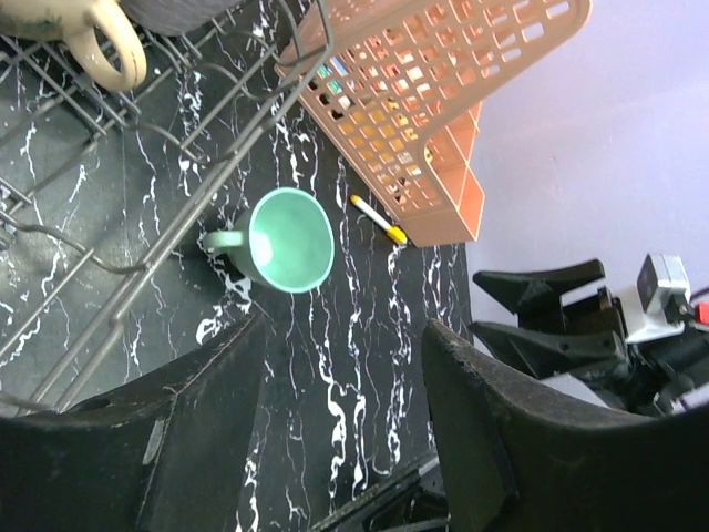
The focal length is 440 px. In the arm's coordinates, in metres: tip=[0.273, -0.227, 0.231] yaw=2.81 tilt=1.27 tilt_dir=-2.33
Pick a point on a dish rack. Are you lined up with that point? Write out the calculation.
Dish rack: pixel (104, 111)
Where the gripper would land, going straight down: (79, 333)
Error right in the picture ≈ -0.003 m
Error up in the picture ≈ 0.153 m
Picture right, in the arm's axes = (cos(yaw), sin(yaw)) = (cos(2.81), sin(2.81)) = (-0.946, 0.326)
Picture up, in the arm's axes = (-sin(yaw), cos(yaw)) = (-0.326, -0.946)
Move = error right · picture right + error up · picture up = -0.003 · (-0.946, 0.326) + 0.153 · (-0.326, -0.946) = (-0.047, -0.146) m
Goal = tip + move = (0.273, -0.227) + (-0.047, -0.146) = (0.226, -0.373) m
Length of the move = √((-0.047)² + (-0.146)²) = 0.153 m
Lined up (within 0.02 m)? 0.153 ≥ 0.02, so no
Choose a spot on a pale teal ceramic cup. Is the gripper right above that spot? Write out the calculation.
Pale teal ceramic cup: pixel (279, 244)
Where the gripper would land, going straight down: (79, 333)
Error right in the picture ≈ 0.155 m
Error up in the picture ≈ 0.087 m
Picture right, in the arm's axes = (cos(yaw), sin(yaw)) = (cos(2.81), sin(2.81)) = (-0.946, 0.326)
Picture up, in the arm's axes = (-sin(yaw), cos(yaw)) = (-0.326, -0.946)
Move = error right · picture right + error up · picture up = 0.155 · (-0.946, 0.326) + 0.087 · (-0.326, -0.946) = (-0.175, -0.032) m
Goal = tip + move = (0.273, -0.227) + (-0.175, -0.032) = (0.098, -0.259) m
Length of the move = √((-0.175)² + (-0.032)²) = 0.178 m
Lined up (within 0.02 m)? 0.178 ≥ 0.02, so no
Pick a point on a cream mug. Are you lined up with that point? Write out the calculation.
Cream mug: pixel (68, 21)
Where the gripper would land, going straight down: (79, 333)
Error right in the picture ≈ -0.048 m
Error up in the picture ≈ 0.165 m
Picture right, in the arm's axes = (cos(yaw), sin(yaw)) = (cos(2.81), sin(2.81)) = (-0.946, 0.326)
Picture up, in the arm's axes = (-sin(yaw), cos(yaw)) = (-0.326, -0.946)
Move = error right · picture right + error up · picture up = -0.048 · (-0.946, 0.326) + 0.165 · (-0.326, -0.946) = (-0.008, -0.172) m
Goal = tip + move = (0.273, -0.227) + (-0.008, -0.172) = (0.265, -0.399) m
Length of the move = √((-0.008)² + (-0.172)²) = 0.172 m
Lined up (within 0.02 m)? 0.172 ≥ 0.02, so no
